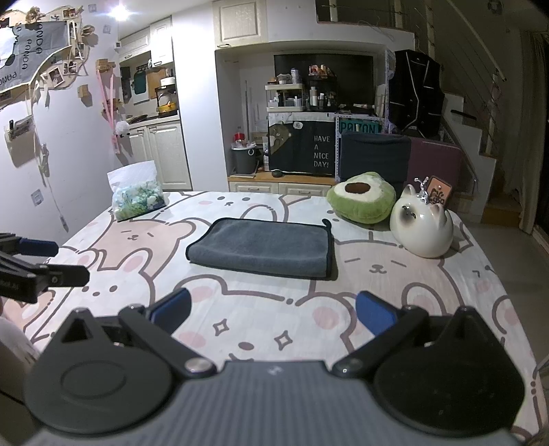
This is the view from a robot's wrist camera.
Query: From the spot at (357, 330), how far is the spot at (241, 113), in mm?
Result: About 2547mm
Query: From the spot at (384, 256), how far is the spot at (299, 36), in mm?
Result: About 1902mm
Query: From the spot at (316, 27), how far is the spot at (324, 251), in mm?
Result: About 1910mm
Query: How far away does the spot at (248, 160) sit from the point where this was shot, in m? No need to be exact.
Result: About 2.36m
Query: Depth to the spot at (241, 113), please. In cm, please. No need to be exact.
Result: About 244cm
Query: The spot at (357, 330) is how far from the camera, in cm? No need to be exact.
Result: About 36cm
